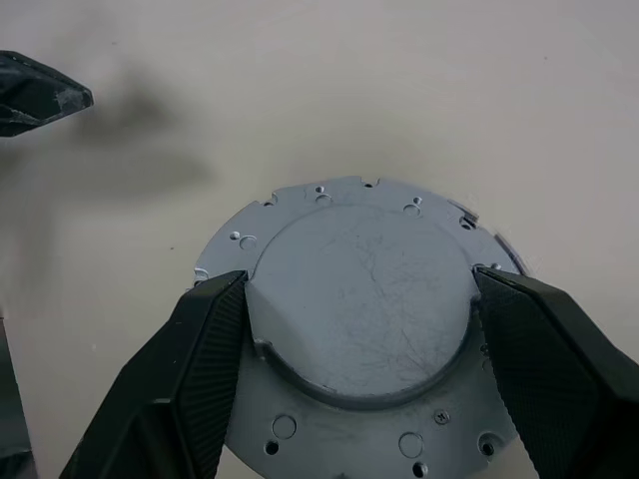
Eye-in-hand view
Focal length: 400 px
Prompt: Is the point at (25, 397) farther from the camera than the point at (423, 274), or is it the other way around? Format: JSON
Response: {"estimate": "point at (25, 397)"}

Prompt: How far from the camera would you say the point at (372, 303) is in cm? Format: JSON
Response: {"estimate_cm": 9.3}

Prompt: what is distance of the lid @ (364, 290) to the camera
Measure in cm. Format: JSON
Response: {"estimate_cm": 9.4}

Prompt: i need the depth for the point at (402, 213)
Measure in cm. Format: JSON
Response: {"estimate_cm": 10.7}

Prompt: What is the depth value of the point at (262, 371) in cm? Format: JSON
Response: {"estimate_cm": 8.9}

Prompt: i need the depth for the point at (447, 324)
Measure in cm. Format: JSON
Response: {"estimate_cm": 9.0}

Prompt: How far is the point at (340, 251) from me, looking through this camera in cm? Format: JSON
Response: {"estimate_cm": 10.0}

